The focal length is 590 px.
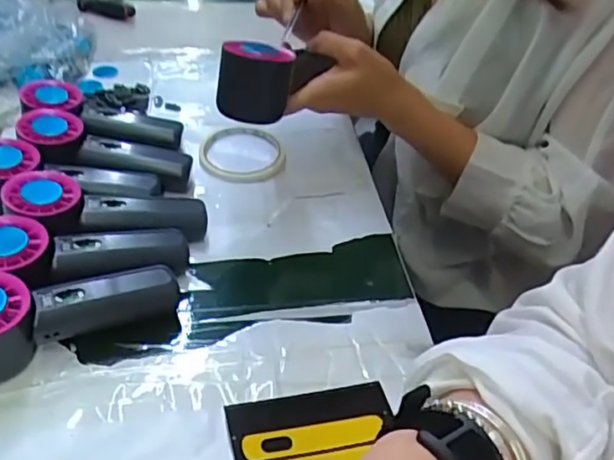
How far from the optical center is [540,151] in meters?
0.546

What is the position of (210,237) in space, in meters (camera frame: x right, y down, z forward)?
(-0.083, 0.007, 0.501)

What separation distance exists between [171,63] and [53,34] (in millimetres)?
141

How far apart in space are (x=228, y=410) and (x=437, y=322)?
1.200 ft

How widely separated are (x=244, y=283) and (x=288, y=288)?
0.042 meters

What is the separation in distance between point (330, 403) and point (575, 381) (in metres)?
0.153

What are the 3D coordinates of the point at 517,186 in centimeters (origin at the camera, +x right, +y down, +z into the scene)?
(18.2, -3.8, 52.8)

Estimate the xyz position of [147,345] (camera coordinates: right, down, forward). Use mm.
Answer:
(-111, 81, 401)

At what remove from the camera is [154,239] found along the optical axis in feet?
1.447

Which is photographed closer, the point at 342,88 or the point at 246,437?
the point at 246,437

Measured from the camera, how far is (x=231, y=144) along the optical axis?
0.593 m

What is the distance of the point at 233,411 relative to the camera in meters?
0.368

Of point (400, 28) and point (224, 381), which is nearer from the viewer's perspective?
point (224, 381)

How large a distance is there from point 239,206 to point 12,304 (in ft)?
0.757

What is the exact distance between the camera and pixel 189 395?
381 mm

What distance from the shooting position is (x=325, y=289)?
0.535m

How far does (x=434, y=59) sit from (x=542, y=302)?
0.267 metres

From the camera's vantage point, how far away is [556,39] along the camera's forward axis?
0.473m

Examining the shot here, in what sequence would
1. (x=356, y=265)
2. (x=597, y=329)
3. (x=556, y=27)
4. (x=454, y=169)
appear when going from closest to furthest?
1. (x=597, y=329)
2. (x=556, y=27)
3. (x=356, y=265)
4. (x=454, y=169)

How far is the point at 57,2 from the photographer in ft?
2.377

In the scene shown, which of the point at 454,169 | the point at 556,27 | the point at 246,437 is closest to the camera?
the point at 246,437

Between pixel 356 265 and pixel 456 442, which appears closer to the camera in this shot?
pixel 456 442

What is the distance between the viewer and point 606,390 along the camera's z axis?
285mm
